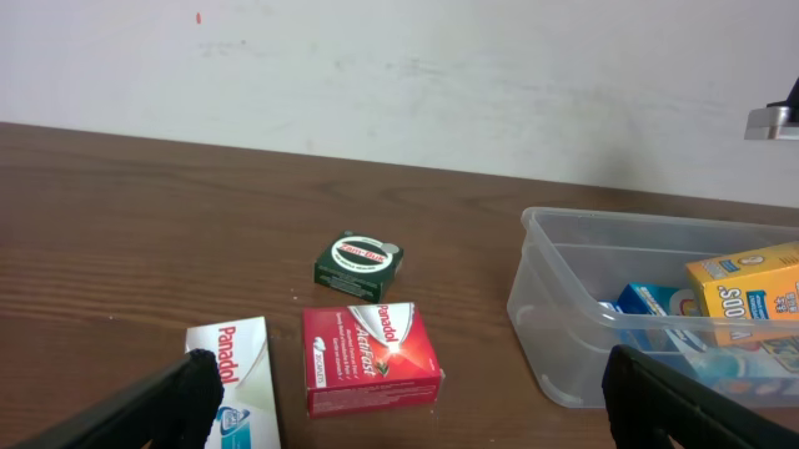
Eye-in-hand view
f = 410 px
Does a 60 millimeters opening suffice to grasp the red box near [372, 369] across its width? No.
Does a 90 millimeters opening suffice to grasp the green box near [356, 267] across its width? Yes.
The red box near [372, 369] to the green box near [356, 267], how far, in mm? 113 millimeters.
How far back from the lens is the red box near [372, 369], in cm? 26.1 centimeters.
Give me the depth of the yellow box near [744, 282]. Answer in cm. 30.2 centimeters.
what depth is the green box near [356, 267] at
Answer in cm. 35.6 centimeters.
